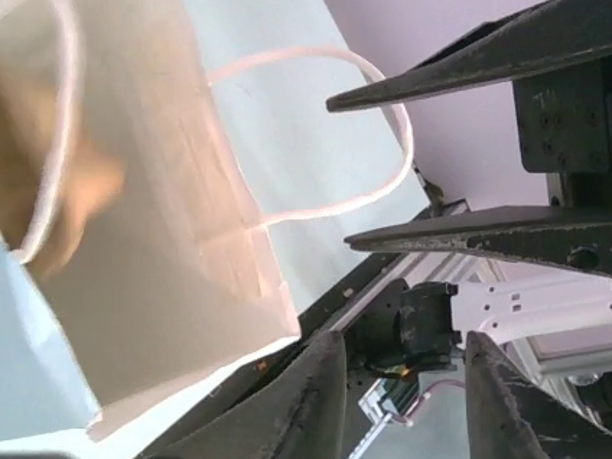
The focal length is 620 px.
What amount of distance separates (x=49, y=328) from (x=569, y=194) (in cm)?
20.1

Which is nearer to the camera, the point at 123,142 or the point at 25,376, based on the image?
the point at 25,376

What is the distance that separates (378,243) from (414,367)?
17.74 inches

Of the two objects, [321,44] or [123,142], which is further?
[321,44]

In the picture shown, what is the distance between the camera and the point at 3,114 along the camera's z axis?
0.441 m

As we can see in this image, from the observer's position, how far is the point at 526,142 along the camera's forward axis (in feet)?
0.767

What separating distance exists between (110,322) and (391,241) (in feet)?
0.851

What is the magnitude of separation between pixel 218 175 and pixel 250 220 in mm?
29

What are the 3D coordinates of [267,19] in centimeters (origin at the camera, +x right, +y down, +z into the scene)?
(-4.0, -24.6, 76.3)

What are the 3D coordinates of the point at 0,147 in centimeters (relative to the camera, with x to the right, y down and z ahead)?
(-19.2, -5.1, 43.9)

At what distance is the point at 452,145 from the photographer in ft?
2.933

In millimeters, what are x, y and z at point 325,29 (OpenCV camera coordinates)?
(29, -258, 827)

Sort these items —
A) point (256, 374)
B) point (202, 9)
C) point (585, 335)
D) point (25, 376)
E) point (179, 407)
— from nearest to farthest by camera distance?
point (25, 376) < point (179, 407) < point (256, 374) < point (202, 9) < point (585, 335)

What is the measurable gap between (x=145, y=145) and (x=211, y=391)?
11.31 inches

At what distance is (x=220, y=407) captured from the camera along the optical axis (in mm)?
579

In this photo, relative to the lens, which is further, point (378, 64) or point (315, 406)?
point (378, 64)

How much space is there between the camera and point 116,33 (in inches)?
14.07

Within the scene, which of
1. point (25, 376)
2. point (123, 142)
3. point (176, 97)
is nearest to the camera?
point (25, 376)

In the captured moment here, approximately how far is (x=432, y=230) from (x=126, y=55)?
224mm

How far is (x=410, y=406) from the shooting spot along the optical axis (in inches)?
28.37

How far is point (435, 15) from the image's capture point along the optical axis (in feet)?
2.707

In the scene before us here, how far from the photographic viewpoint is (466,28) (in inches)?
31.74

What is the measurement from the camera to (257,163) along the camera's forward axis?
0.688 metres
